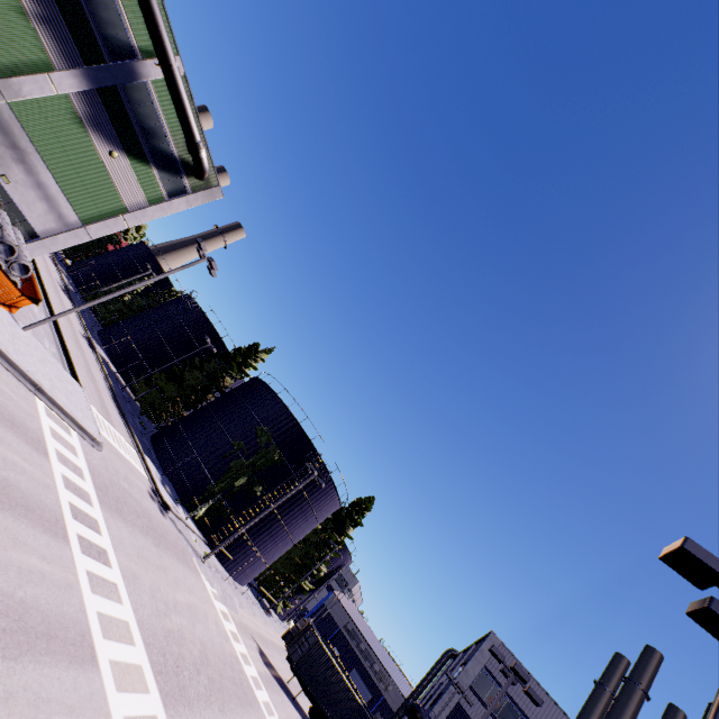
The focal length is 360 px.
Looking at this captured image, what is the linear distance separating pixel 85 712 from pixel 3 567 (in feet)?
11.8

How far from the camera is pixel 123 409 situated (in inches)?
1209

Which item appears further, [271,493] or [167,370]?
[167,370]

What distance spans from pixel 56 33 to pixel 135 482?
25486 mm

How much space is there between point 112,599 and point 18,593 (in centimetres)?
439

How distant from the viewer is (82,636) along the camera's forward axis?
909cm

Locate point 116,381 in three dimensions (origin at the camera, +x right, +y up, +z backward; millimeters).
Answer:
(-25435, -2291, -37594)

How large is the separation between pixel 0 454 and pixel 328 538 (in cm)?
4099

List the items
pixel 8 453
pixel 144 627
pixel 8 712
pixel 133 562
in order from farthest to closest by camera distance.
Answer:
1. pixel 133 562
2. pixel 144 627
3. pixel 8 453
4. pixel 8 712

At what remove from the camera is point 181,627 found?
50.6 feet

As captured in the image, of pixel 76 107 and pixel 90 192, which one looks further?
pixel 90 192

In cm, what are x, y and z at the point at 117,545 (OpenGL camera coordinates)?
(-960, -737, -1425)

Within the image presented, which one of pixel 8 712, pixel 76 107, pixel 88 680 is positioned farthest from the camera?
pixel 76 107

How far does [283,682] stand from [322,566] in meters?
22.6

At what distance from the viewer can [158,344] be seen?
149ft

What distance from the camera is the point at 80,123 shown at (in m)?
21.9

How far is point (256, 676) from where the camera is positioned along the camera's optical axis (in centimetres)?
2181

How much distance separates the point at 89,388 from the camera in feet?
83.1

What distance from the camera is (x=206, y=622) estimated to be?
18.9 meters

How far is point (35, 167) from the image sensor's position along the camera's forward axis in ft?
71.2

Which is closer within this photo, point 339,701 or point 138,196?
point 138,196

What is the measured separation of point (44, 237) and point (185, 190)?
977 cm

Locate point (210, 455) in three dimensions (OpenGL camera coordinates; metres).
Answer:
(-13.75, -8.88, -33.22)
